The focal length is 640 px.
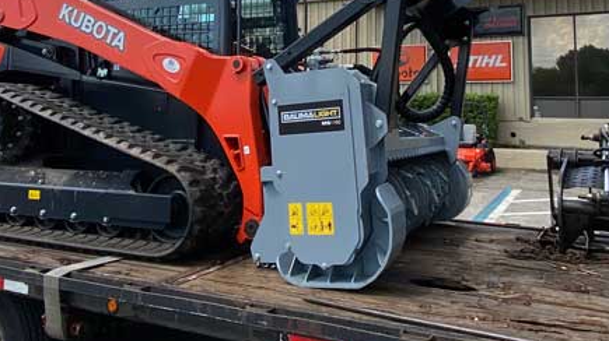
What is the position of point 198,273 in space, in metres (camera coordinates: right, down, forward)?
(-0.54, 0.53, 3.32)

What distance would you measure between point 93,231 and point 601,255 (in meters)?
3.00

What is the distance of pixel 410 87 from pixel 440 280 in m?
1.78

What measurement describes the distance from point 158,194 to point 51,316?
2.80 feet

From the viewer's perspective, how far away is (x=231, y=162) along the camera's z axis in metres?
3.63

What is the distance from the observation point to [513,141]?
1564 cm

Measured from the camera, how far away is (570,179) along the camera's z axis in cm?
377

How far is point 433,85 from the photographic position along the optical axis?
53.3ft

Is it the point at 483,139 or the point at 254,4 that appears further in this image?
the point at 483,139

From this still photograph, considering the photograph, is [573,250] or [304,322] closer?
[304,322]

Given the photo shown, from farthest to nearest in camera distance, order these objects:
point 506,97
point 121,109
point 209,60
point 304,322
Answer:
point 506,97 → point 121,109 → point 209,60 → point 304,322

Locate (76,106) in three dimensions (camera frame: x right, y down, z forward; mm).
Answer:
(-1480, -414, 4217)

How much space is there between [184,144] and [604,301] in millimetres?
2433

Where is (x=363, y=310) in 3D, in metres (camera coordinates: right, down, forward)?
(0.24, 0.58, 2.65)

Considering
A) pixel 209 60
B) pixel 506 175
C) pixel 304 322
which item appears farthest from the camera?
pixel 506 175

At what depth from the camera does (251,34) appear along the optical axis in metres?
4.44

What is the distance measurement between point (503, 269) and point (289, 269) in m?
1.17

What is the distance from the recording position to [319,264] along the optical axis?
3045 millimetres

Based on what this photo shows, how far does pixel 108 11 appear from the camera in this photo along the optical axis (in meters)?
4.00

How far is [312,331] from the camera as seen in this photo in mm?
2491

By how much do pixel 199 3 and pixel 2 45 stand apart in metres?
1.53

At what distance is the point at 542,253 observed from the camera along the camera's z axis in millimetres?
3690

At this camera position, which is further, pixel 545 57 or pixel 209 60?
pixel 545 57
